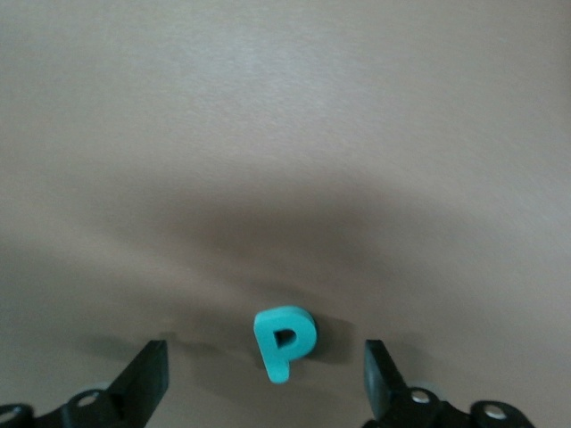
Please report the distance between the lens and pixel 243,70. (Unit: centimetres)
I'd estimate 13 centimetres.

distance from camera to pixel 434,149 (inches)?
I'd estimate 5 inches.

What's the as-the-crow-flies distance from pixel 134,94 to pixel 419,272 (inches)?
Close to 5 inches.

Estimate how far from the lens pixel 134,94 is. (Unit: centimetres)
Pixel 134,94 sits about 13 centimetres away.

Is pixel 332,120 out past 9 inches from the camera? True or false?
false

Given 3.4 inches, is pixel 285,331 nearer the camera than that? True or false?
false

